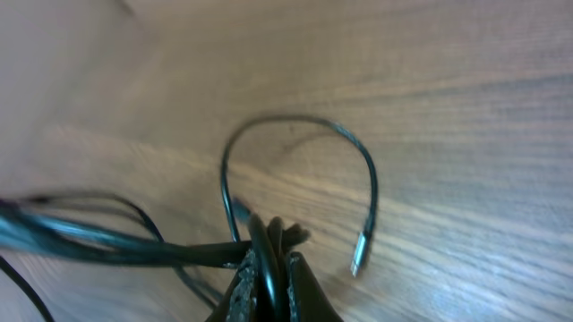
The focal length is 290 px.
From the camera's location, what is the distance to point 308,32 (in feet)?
1.232

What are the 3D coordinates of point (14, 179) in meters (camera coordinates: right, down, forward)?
(-0.636, 0.047, 0.680)

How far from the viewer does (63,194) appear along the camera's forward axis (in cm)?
51.6

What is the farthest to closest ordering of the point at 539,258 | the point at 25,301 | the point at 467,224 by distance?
the point at 25,301
the point at 467,224
the point at 539,258

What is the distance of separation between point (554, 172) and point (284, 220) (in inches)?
7.64

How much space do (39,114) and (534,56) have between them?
3.165 feet

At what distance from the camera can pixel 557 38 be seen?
21.8cm

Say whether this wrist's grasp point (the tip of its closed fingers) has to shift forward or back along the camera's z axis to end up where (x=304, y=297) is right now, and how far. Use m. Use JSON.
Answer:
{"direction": "back", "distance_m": 0.032}

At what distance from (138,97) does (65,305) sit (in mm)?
353

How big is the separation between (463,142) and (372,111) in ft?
0.268

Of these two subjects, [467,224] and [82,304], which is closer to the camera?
[467,224]

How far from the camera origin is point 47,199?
0.540 metres

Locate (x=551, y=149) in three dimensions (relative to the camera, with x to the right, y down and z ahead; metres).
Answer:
(0.173, -0.006, 0.187)

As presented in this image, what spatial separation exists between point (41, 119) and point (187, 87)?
540 millimetres

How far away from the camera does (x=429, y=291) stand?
18.4 centimetres

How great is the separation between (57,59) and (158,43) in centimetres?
33.8

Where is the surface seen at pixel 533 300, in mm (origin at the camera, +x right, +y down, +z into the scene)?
(137, 78, 159)

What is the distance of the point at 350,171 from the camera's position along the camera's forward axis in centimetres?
25.2

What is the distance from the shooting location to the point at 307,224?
249 mm

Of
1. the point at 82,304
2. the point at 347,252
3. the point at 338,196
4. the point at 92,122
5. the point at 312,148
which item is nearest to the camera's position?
the point at 347,252

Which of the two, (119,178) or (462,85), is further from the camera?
(119,178)

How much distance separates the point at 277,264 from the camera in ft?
0.264

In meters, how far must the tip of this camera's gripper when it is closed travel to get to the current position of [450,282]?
0.142

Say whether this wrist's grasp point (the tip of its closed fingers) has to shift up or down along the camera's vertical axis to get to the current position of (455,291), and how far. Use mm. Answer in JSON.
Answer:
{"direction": "down", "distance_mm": 46}

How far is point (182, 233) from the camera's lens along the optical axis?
1.050ft

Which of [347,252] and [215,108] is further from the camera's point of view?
[215,108]

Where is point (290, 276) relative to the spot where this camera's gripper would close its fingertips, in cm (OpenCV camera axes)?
(0.2, -0.5, -2.0)
